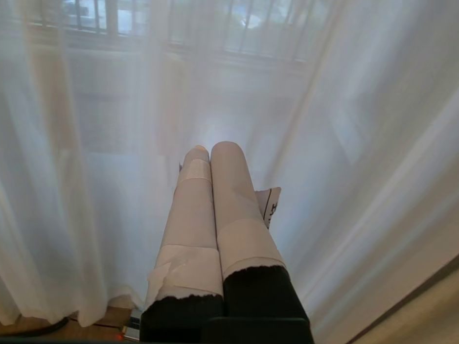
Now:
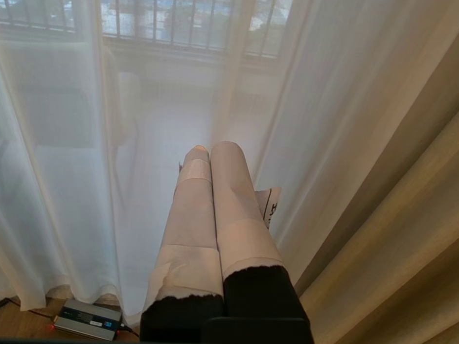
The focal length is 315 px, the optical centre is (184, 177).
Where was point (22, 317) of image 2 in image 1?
[89, 330]
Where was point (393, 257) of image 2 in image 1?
out of view
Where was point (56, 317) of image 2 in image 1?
[124, 327]
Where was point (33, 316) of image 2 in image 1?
[98, 329]
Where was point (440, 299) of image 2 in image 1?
out of view
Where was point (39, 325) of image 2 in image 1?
[106, 336]
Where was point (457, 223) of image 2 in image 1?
out of view
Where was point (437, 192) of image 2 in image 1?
out of view
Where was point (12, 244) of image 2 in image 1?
[94, 256]
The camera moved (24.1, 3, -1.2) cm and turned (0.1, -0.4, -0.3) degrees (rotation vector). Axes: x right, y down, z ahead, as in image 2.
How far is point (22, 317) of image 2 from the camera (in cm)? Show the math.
Match in image 1: (89, 330)
Lens distortion: small
Corrected for the turn = (89, 330) rotated by (-0.1, 0.4, 0.3) degrees = (91, 330)
Parallax in x = 91 − 22 = 69 px
Pixels from centre = 91 − 184 = -93 px
Depth = (focal length × move right − pixels from centre × move ahead) ÷ parallax = (315 × 24.1 − (-93) × (-1.2)) ÷ 69 = (7591.5 − 111.6) ÷ 69 = 7479.9 ÷ 69 = 108.4 cm
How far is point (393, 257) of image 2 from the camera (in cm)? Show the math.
Match in image 1: out of view, so can't triangulate
Depth ≈ 53.8 cm
